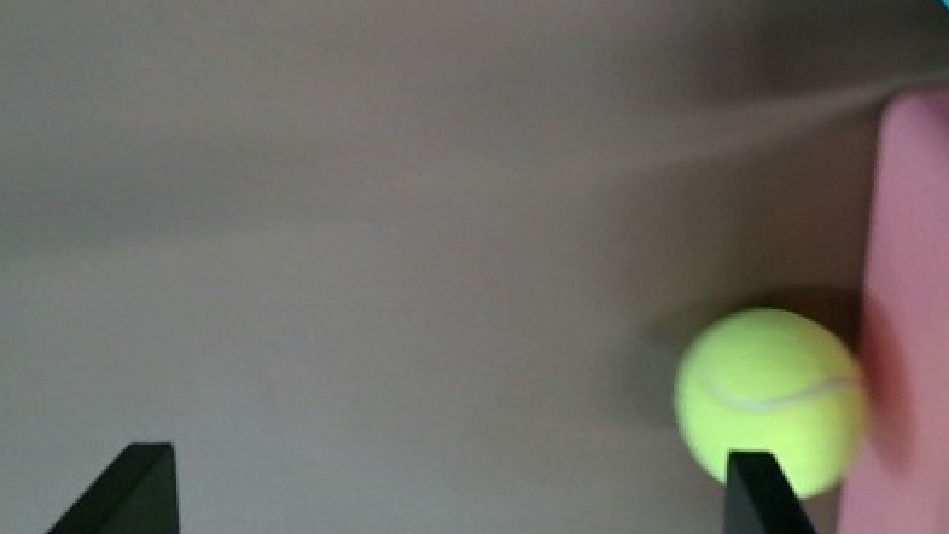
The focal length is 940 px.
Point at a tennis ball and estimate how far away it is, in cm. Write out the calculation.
Location: (769, 380)
Edge pixels: (678, 382), (865, 416)
Size in the image = sqrt((865 - 678)^2 + (416 - 382)^2) = 190 px
True size: about 6.9 cm
Depth = focal length * true size / size in the image = 940 * 6.9 / 190 = 34.1 cm
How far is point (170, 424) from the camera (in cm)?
36.7
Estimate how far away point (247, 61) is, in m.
0.291
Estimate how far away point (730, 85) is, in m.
0.310
